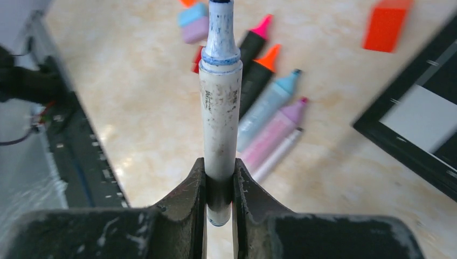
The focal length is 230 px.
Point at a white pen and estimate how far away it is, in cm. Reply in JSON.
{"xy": [219, 65], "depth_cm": 7.4}
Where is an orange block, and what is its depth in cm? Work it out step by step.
Position in the image: (387, 20)
Edge pixels: (370, 18), (401, 28)
Size in the image = sqrt((401 - 370)^2 + (28 - 18)^2) = 33 px
Actual size: about 2.5 cm
Distance from the camera = focal length * actual size / size in the image = 230 * 2.5 / 33 = 17.4 cm
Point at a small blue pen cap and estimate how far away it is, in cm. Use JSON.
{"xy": [286, 82], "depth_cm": 23.0}
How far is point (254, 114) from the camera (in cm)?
23.9
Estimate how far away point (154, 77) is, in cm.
34.5
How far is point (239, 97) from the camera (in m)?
0.09
